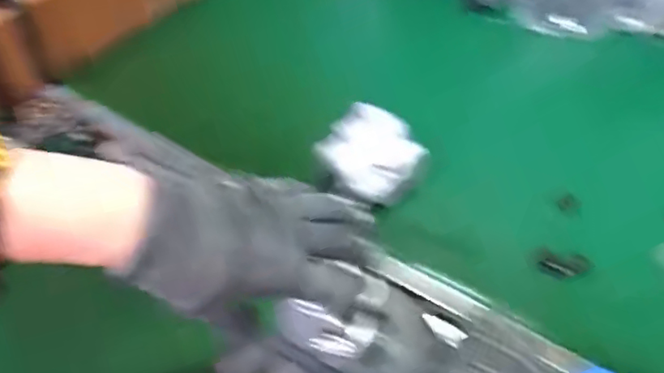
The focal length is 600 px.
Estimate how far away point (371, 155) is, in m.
0.502
